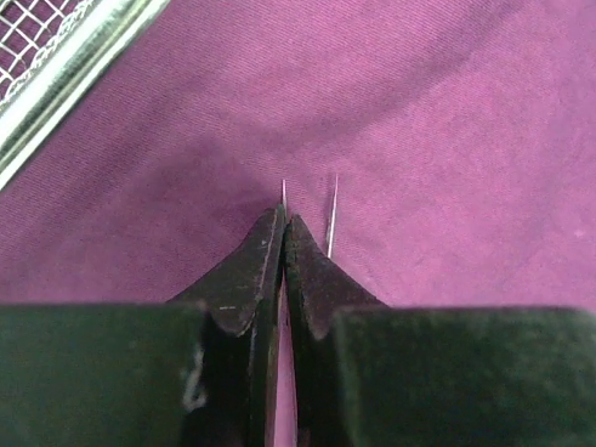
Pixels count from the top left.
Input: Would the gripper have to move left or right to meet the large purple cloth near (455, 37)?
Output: right
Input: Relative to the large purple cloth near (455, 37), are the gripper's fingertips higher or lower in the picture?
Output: lower
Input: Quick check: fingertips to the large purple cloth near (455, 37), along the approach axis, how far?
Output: 3.9 cm
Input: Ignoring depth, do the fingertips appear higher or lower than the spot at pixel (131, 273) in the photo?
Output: higher
